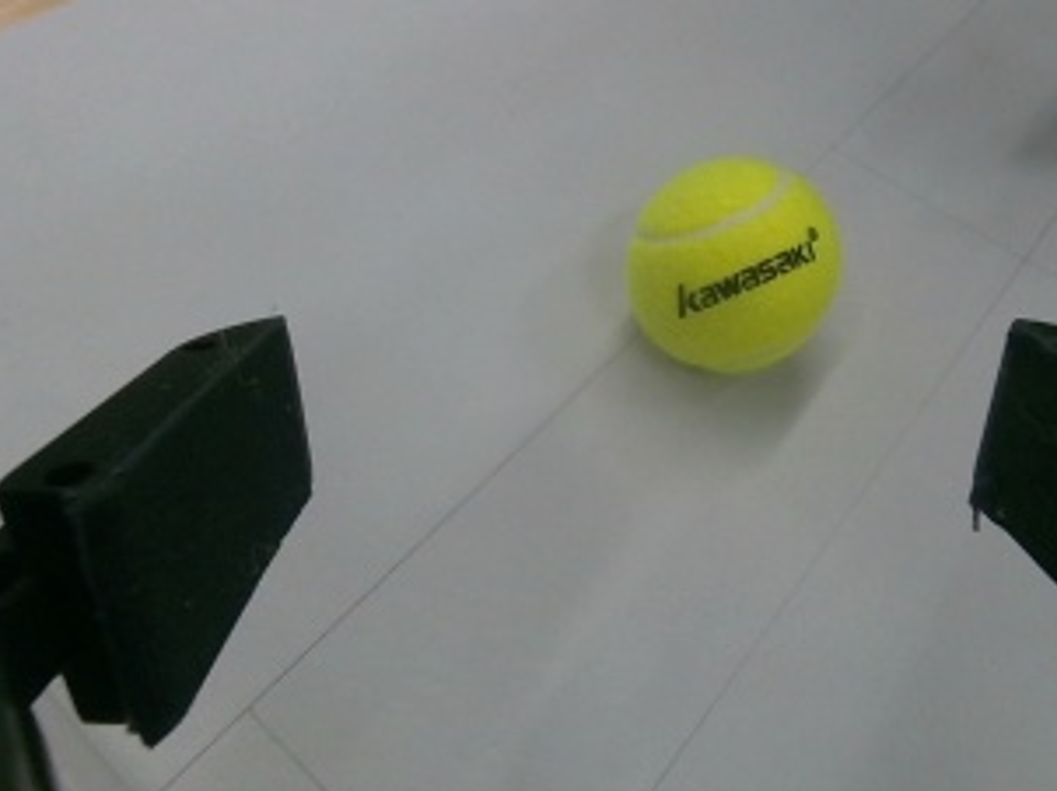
[request] 3.1 cm wide hole, the fuzzy yellow-green tennis ball pass or not
Return a boolean.
[reply] False
[request] Tell me the distance between the camera and the fuzzy yellow-green tennis ball.
[reply] 21.2 cm.
